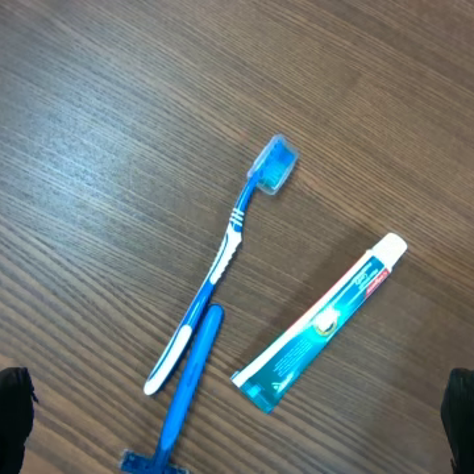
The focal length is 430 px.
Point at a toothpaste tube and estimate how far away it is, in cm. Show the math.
Location: (263, 381)
Opposite edges: (248, 397), (404, 241)
Apparent span = √((404 - 248)² + (397 - 241)²) = 221 px
True span ≈ 14.4 cm
Depth = focal length × true span / apparent span = 430 × 14.4 / 221 = 28.0 cm
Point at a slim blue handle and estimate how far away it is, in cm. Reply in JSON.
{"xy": [194, 368], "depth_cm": 26.4}
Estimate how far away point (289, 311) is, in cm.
28.7
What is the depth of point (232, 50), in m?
0.30
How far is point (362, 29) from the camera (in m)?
0.32
